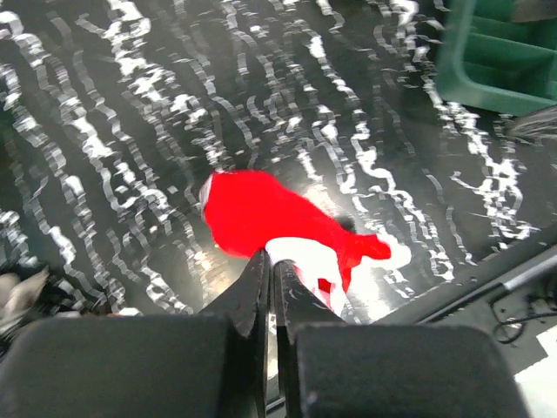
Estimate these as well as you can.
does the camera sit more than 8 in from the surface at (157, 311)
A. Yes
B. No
A
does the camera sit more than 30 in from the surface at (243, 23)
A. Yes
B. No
B
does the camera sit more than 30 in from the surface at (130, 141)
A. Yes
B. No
B
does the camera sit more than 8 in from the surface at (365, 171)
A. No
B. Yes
B
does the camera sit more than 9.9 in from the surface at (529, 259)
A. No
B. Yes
B
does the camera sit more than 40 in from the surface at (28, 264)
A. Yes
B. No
B
